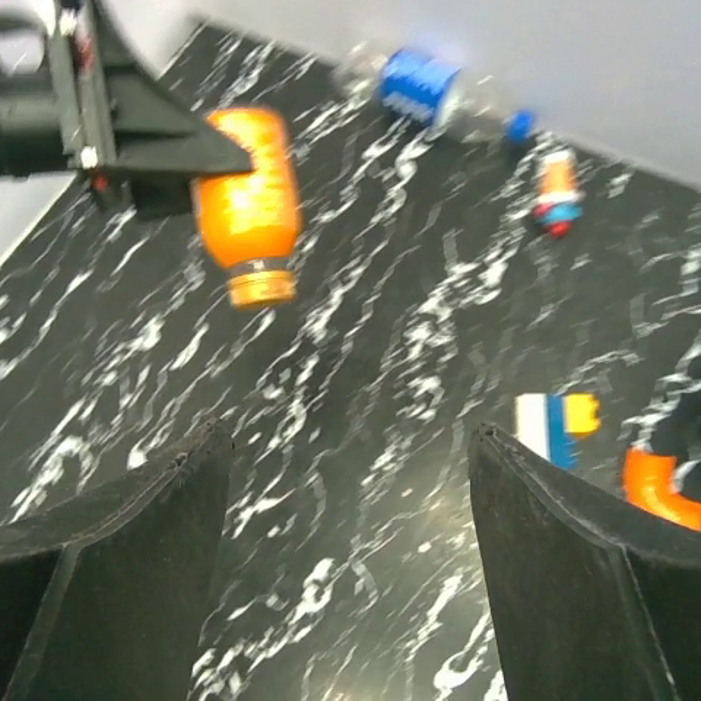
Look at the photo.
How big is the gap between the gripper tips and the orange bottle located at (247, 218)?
22.2 centimeters
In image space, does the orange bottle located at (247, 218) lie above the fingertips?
yes
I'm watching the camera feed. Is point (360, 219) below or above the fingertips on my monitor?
above
